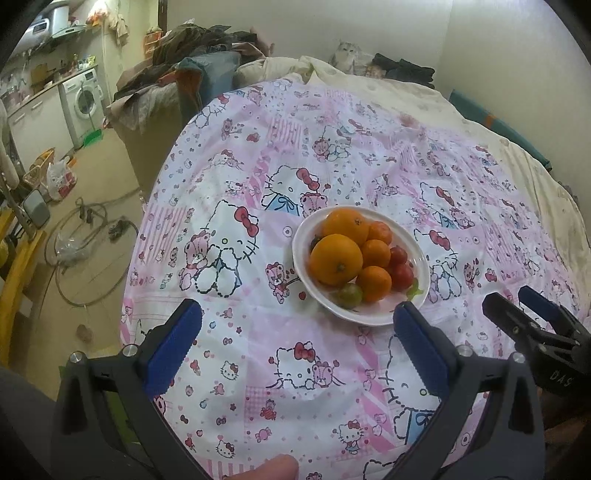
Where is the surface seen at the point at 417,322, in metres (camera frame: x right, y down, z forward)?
(0.049, 0.035, 0.079)

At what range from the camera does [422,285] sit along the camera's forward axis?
269mm

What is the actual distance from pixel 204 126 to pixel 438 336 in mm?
478

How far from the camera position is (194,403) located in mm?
151

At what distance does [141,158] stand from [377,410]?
0.974m

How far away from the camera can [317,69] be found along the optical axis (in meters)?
0.806

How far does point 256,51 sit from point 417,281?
3.139ft

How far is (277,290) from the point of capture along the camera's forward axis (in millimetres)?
259

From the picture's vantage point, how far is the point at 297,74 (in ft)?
2.524

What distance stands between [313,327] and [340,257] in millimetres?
83

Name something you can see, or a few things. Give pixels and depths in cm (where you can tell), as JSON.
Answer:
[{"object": "green fruit", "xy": [350, 294], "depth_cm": 24.6}, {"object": "white plate", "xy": [419, 259], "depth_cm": 30.2}, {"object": "cloth", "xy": [332, 369], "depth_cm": 20.9}, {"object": "washing machine", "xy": [83, 102]}]

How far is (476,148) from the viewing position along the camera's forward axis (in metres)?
0.669

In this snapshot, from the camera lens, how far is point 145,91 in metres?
0.496

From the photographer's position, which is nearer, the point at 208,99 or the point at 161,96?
the point at 208,99

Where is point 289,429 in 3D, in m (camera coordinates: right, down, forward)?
(-0.007, 0.180, 0.157)

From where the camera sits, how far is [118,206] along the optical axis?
0.945m

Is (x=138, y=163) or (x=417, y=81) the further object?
(x=417, y=81)

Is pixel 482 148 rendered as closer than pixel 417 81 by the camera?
Yes
